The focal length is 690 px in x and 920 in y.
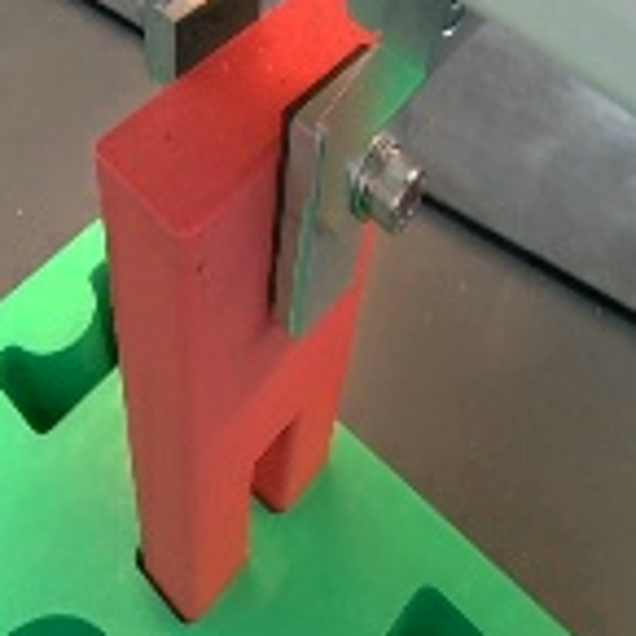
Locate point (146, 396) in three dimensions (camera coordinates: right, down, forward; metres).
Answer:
(-0.036, 0.013, 0.142)

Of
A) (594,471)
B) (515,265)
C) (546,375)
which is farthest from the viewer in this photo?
(515,265)

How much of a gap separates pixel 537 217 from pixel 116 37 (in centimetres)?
28.4

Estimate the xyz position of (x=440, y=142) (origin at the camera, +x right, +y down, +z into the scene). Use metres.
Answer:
(0.061, -0.067, 0.369)

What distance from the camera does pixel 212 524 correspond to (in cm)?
16.9

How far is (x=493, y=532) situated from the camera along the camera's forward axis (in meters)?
0.275

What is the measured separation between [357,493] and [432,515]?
2.4 centimetres

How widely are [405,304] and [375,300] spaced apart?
0.047 feet

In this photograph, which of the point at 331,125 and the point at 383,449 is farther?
the point at 383,449

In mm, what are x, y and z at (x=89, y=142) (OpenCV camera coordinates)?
(-135, -78, 398)

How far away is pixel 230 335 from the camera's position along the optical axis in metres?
0.133

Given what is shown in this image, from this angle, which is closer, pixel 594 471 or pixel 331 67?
pixel 331 67

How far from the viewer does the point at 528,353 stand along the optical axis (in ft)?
1.060

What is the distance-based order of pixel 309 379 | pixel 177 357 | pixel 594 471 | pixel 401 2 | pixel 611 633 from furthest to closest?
pixel 594 471 > pixel 611 633 > pixel 309 379 > pixel 177 357 > pixel 401 2

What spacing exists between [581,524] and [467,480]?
1.70 inches

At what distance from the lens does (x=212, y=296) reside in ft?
0.400

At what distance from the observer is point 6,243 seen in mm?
351

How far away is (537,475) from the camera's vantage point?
0.290 meters

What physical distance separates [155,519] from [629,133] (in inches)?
10.41

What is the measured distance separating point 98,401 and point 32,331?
0.124ft

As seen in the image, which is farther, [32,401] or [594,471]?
[594,471]

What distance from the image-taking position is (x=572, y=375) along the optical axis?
0.318m

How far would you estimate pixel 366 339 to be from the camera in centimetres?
32.4
